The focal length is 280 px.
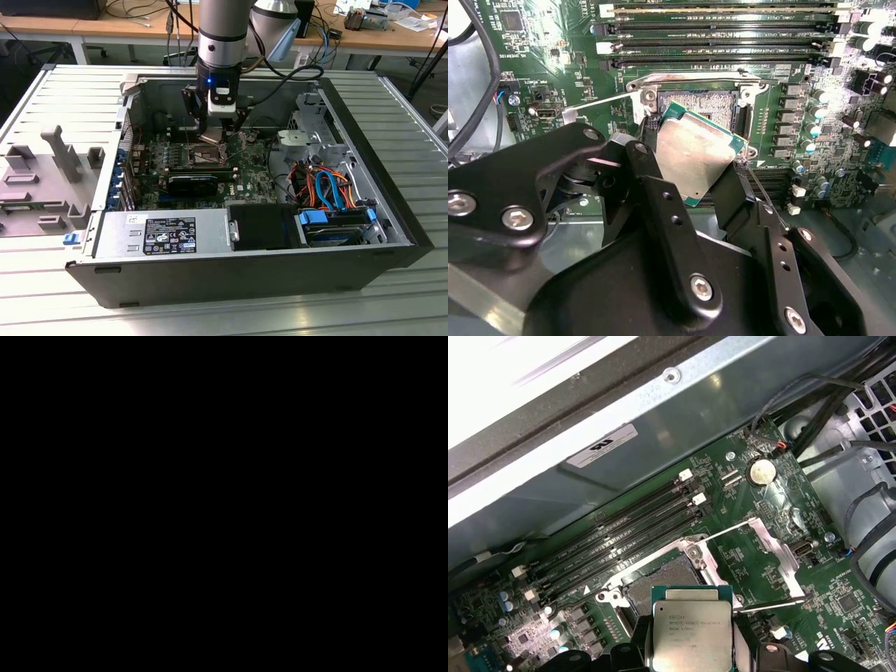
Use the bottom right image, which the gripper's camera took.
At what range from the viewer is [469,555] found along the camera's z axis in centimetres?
17.0

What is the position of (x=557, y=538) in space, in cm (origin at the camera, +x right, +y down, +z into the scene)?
(-9.3, 2.6, 22.6)

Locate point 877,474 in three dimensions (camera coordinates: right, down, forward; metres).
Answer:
(0.175, -0.028, 0.232)

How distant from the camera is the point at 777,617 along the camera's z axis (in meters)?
0.202

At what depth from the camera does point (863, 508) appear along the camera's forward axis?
9.06 inches

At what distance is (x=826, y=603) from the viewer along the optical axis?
0.217 metres

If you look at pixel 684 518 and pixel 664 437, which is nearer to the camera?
pixel 664 437

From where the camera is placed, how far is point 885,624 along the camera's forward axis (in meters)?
0.214

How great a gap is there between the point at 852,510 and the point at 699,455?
137 millimetres

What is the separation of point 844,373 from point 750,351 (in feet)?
0.619

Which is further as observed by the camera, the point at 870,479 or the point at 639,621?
the point at 870,479

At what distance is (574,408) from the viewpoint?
75mm

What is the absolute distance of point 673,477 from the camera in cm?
22.0

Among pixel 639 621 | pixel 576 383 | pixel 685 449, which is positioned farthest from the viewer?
pixel 685 449

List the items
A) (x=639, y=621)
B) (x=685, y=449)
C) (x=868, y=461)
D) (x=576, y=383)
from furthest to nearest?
(x=868, y=461) > (x=685, y=449) > (x=639, y=621) > (x=576, y=383)

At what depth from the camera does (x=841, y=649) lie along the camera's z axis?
21.6 centimetres

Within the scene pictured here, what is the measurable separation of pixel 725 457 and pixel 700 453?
2.0 cm

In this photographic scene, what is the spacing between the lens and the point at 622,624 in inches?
8.54

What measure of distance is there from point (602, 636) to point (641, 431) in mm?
176

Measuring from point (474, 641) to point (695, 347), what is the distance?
0.844 feet

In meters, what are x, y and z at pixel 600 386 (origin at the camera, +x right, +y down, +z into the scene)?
(-0.019, -0.033, 0.074)

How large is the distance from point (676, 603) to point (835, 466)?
0.596ft

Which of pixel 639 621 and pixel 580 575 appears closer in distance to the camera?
pixel 639 621
